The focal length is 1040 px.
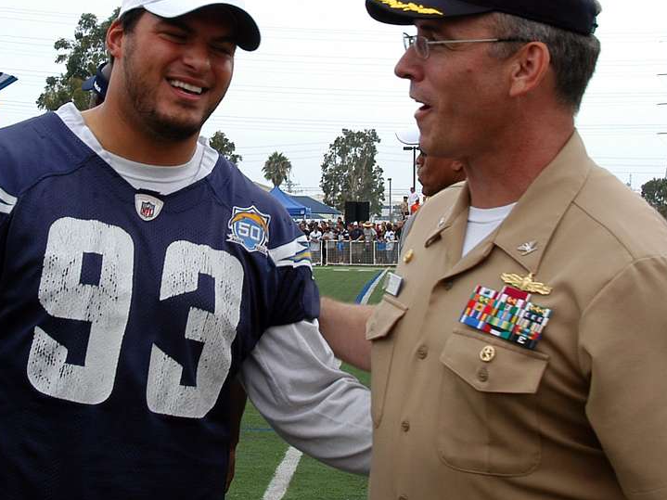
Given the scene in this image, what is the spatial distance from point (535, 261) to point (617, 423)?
1.25ft

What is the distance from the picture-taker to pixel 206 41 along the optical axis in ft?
8.42

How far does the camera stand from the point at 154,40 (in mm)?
2519

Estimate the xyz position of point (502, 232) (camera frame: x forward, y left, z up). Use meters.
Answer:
(2.27, -0.37, 0.04)

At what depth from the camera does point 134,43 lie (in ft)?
8.36

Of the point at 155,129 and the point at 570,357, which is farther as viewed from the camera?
the point at 155,129

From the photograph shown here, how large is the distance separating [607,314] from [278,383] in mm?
1104

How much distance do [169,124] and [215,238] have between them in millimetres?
304

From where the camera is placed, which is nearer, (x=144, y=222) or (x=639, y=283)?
(x=639, y=283)

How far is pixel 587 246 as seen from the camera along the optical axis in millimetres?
2081

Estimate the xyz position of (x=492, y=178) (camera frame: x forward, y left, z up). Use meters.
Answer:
(2.43, -0.37, 0.17)

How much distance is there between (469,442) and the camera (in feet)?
6.96

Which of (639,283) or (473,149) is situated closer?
(639,283)

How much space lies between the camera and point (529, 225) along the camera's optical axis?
222cm

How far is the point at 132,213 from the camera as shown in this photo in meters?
2.48

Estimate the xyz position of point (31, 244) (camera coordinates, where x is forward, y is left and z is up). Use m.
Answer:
(2.34, 0.68, 0.01)

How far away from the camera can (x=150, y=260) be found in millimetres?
2452

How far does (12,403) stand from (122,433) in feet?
0.85

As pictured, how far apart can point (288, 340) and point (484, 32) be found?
97cm

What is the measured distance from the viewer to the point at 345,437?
2.89 meters

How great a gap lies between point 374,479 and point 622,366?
0.76m
